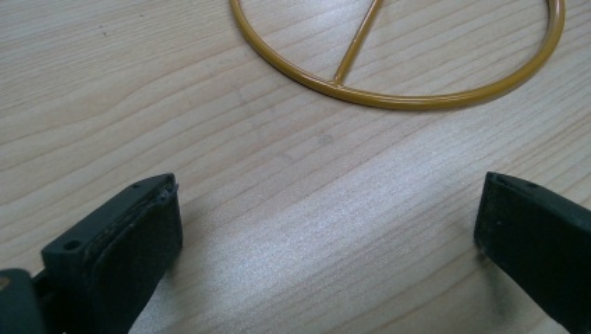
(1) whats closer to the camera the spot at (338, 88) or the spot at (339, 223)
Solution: the spot at (339, 223)
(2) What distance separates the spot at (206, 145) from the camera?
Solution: 14.5 centimeters
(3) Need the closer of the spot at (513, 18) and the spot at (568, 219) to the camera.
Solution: the spot at (568, 219)
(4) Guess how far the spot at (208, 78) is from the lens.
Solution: 16.2 centimeters
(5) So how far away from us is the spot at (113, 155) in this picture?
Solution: 14.4 centimeters
